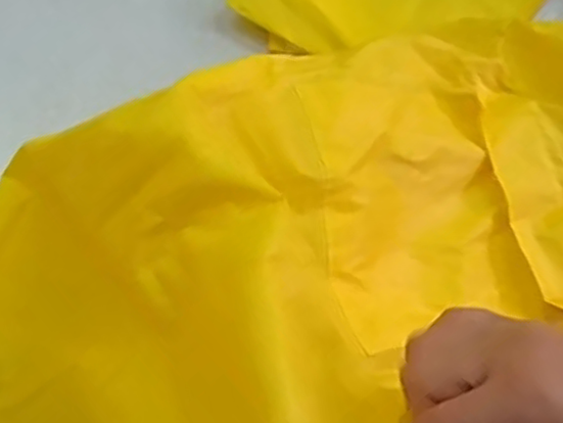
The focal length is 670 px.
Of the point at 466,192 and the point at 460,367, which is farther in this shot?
the point at 466,192

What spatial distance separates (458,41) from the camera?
58.9cm

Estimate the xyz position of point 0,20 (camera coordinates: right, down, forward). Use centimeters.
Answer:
(-26.5, -17.8, 60.4)

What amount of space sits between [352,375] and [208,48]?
1.231ft

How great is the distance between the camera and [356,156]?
1.380ft

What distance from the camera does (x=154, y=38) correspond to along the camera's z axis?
621mm

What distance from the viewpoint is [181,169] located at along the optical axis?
331mm

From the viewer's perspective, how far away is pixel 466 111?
0.520 meters

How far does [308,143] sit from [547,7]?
40.1cm

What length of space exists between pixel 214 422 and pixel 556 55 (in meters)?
0.427

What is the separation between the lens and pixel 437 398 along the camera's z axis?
0.908 feet

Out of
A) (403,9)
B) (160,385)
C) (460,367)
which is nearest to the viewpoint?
(460,367)

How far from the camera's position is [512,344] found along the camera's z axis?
27.1cm

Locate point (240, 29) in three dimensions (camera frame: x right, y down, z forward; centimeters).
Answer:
(-4.1, -17.0, 62.9)

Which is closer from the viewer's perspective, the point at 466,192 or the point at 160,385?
the point at 160,385

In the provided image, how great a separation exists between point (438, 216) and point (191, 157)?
0.209 metres

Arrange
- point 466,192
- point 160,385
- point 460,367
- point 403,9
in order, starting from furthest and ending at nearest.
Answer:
1. point 403,9
2. point 466,192
3. point 160,385
4. point 460,367

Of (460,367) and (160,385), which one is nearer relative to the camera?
(460,367)

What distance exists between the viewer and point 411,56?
51.9cm

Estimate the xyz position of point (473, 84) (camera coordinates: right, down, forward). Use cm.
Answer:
(14.6, -9.8, 54.2)

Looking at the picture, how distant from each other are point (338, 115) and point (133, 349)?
19.3cm

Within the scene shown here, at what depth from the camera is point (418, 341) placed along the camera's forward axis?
30.6 centimetres

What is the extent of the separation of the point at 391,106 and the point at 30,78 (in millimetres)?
323
